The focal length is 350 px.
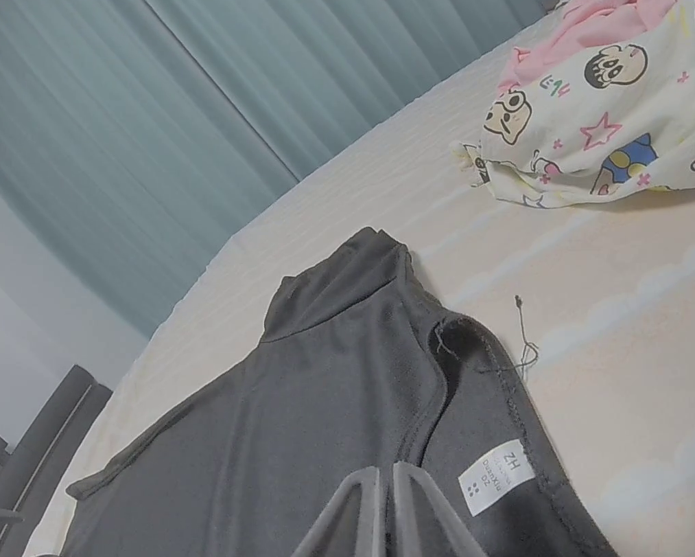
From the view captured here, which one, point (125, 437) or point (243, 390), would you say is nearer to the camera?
point (243, 390)

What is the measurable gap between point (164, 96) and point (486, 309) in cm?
183.7

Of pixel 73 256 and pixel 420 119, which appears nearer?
pixel 420 119

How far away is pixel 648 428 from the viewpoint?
97mm

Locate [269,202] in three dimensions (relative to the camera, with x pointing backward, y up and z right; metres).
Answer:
(-1.722, 0.370, -0.387)

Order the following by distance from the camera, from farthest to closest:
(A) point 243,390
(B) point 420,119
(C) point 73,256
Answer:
(C) point 73,256 → (B) point 420,119 → (A) point 243,390

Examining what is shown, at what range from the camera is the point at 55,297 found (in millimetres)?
1930

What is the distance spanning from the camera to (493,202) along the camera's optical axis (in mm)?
287

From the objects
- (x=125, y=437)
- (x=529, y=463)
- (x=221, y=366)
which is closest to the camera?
(x=529, y=463)

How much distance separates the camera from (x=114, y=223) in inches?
74.27

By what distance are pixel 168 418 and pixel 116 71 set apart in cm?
181.2

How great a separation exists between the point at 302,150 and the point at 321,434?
1.525m

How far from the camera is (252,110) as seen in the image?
1497 millimetres

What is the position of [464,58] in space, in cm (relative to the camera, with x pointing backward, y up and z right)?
(-128.3, 91.5, 47.0)

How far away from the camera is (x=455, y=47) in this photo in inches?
49.90

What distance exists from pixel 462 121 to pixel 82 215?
7.284ft

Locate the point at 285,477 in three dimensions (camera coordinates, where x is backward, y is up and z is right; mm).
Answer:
(-205, -125, -41)

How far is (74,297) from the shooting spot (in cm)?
203.2

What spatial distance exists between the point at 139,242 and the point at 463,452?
223.1cm

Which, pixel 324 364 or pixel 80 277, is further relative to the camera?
pixel 80 277

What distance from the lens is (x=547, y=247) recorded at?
204 mm

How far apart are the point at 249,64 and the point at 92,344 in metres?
1.922

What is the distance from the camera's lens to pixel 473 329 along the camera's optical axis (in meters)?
0.172
